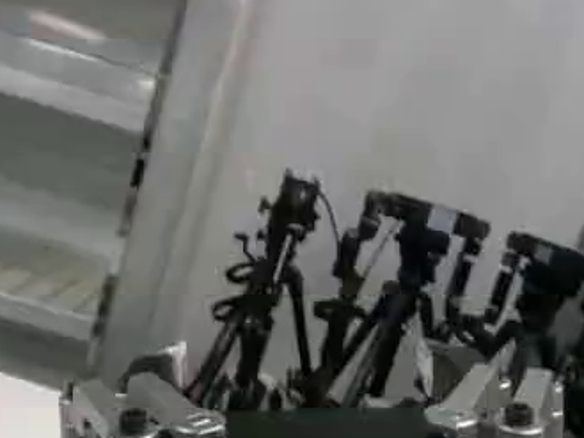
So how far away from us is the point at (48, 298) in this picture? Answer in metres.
1.045 metres.
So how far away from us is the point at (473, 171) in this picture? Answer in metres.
1.560 metres.
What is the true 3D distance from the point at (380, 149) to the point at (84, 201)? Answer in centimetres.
74.5 centimetres.
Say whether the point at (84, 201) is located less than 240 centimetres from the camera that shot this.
Yes.
